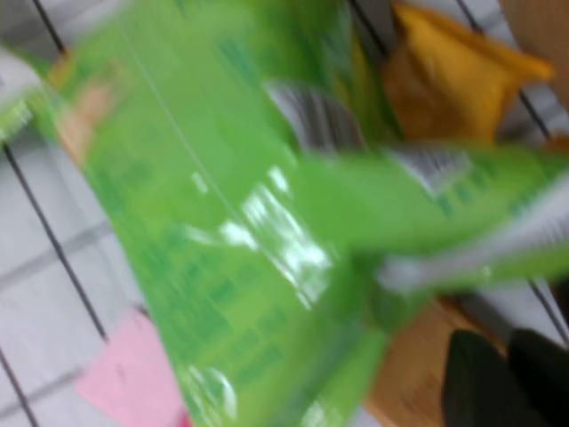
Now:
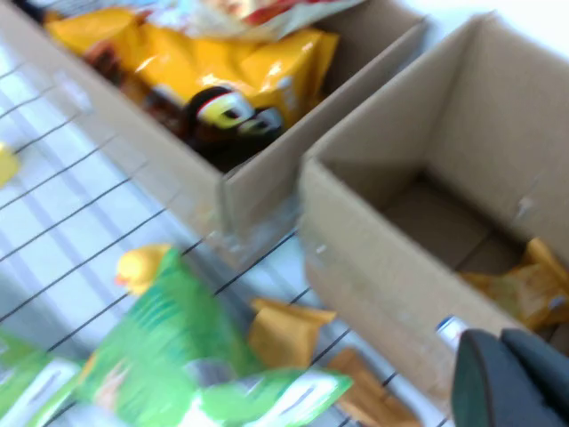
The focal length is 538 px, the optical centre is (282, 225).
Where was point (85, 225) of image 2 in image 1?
out of view
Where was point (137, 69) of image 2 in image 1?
out of view
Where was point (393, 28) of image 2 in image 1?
out of view
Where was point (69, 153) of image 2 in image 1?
out of view
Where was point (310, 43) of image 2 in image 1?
out of view
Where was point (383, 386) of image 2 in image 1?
out of view
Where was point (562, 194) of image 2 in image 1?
out of view
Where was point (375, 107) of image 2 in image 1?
out of view
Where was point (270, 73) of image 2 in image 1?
out of view
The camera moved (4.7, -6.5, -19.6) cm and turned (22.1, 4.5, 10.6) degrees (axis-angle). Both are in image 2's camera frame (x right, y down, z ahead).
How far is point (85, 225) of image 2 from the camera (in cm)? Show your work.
Match in image 1: out of view, so can't triangulate
Estimated depth ~ 48.4 cm
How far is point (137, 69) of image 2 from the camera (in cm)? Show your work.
Match in image 1: out of view, so can't triangulate
Estimated depth ~ 42.0 cm
